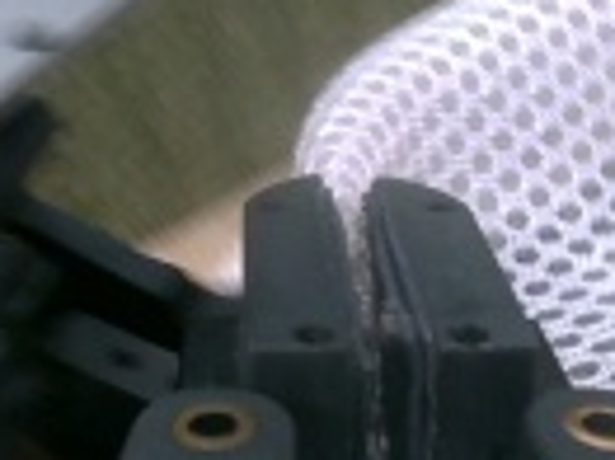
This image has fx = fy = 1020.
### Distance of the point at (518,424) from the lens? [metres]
0.078 m

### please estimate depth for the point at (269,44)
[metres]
0.334 m

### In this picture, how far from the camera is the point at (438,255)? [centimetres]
9.3 cm

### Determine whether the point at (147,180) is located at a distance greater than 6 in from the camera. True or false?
true

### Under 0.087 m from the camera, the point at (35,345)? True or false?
false

